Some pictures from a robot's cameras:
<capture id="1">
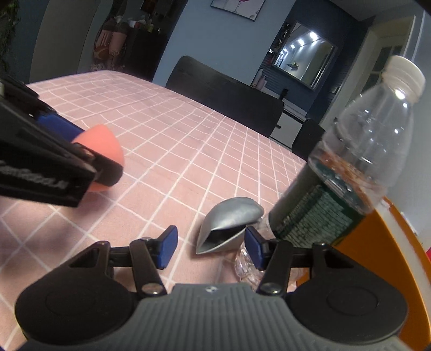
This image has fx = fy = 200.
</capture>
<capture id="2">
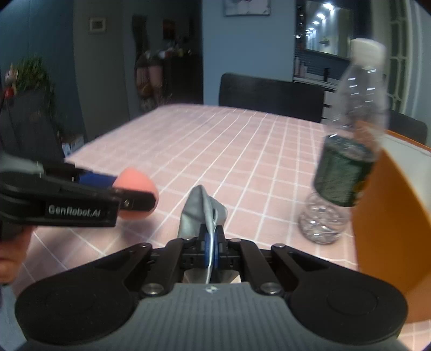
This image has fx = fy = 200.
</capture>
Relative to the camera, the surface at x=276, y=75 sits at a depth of 163.2 centimetres.
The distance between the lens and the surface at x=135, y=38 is 216.9 centimetres.
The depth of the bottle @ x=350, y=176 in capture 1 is 9.5 centimetres.
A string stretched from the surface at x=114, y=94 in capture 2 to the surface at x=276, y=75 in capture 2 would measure 195.9 centimetres.
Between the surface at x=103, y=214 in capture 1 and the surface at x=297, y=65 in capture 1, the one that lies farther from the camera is the surface at x=297, y=65 in capture 1.
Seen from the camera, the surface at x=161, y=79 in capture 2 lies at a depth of 266.1 centimetres.
